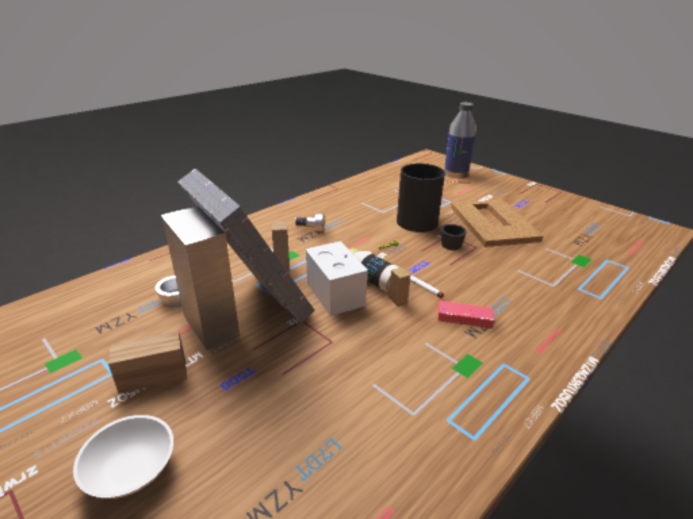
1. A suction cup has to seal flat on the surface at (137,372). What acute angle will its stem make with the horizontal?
0 deg.
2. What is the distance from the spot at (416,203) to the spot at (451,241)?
10.5 cm.
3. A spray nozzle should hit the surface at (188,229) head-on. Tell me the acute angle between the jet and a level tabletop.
90 deg.
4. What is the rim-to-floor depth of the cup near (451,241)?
3.1 cm.
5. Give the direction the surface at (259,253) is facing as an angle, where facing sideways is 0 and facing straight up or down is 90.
0 deg.
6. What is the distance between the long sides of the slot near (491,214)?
3.7 cm.
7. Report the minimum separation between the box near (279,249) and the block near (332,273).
4.9 cm.
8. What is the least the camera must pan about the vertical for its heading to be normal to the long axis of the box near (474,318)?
12 deg.
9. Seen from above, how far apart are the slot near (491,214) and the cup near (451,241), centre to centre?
15.0 cm.
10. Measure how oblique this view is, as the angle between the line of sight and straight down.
58 deg.
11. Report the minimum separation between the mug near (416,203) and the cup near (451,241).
4.1 cm.
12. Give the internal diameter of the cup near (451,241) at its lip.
4.0 cm.
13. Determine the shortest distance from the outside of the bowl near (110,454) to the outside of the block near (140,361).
6.5 cm.
